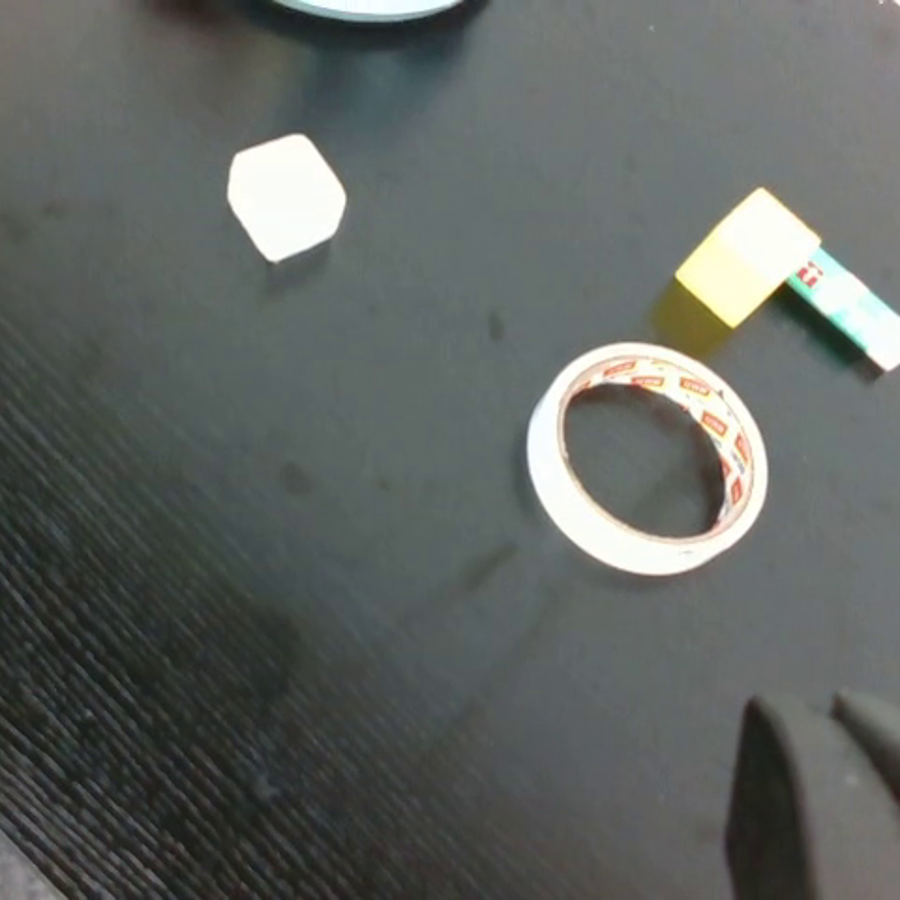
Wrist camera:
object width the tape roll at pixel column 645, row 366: 95 millimeters
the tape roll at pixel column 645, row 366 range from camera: 484 millimeters
